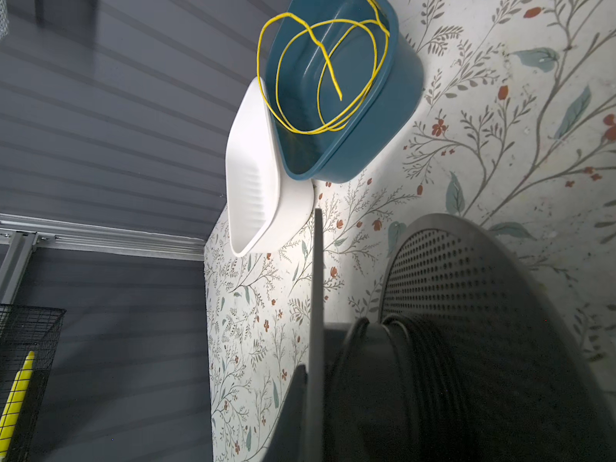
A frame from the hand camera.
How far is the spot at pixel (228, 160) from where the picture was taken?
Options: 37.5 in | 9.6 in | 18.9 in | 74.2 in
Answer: 18.9 in
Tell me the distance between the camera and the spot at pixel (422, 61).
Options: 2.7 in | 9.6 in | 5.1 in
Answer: 9.6 in
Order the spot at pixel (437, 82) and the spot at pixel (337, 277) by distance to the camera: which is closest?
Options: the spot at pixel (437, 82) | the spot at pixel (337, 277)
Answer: the spot at pixel (437, 82)
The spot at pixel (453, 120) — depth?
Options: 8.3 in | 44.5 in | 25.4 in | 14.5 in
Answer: 8.3 in
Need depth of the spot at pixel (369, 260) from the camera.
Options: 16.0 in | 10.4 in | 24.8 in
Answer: 10.4 in
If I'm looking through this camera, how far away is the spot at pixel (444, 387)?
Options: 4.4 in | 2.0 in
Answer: 4.4 in
